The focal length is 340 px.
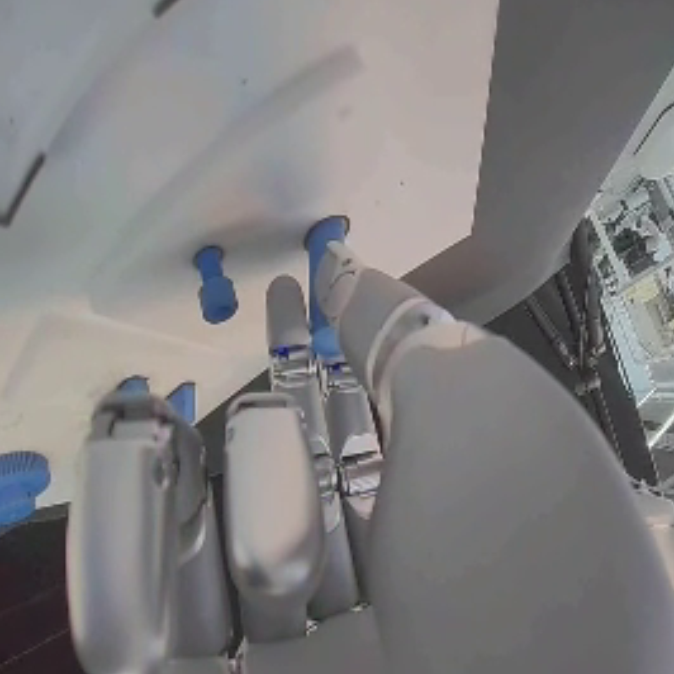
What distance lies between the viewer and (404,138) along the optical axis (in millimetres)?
126

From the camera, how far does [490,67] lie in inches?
4.26

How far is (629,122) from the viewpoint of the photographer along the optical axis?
0.17m

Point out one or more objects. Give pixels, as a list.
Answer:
- blue peg (320, 254)
- blue gear (6, 490)

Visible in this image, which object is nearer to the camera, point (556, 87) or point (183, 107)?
point (183, 107)

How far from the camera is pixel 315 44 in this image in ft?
0.27

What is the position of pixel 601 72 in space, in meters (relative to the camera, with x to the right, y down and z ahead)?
(0.125, -0.117, 0.123)

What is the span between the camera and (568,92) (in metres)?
0.13

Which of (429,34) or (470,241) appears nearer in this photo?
(429,34)

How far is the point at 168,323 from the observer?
0.15 meters

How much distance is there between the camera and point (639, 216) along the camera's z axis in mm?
2446

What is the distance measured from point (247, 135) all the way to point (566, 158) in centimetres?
20.8

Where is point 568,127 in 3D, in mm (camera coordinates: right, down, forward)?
(128, -105, 159)

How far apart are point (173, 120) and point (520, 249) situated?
13.19 inches

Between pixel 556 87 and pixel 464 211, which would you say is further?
pixel 464 211

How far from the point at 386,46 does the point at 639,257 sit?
3.79 metres

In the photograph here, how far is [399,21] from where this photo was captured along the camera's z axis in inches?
3.29

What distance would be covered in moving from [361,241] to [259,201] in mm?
70
